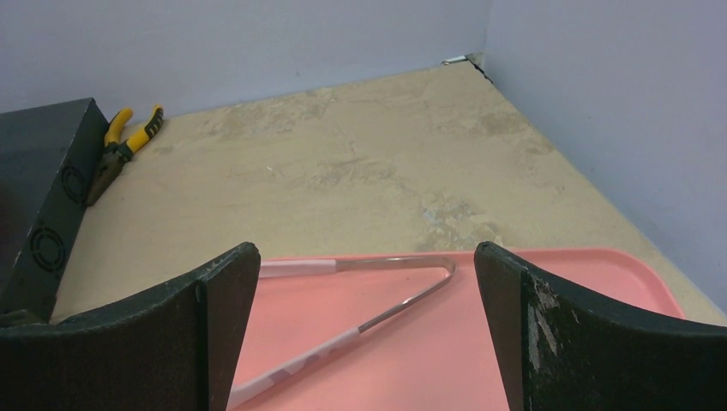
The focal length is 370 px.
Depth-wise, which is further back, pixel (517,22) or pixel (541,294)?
Pixel (517,22)
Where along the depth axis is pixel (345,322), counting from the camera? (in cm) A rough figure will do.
26 cm
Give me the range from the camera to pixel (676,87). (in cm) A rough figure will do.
27 cm
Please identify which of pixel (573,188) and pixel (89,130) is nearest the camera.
Pixel (573,188)
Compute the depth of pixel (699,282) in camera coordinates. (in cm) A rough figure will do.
28 cm
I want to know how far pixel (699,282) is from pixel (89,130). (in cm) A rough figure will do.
58 cm
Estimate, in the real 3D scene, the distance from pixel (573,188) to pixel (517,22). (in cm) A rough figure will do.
23 cm
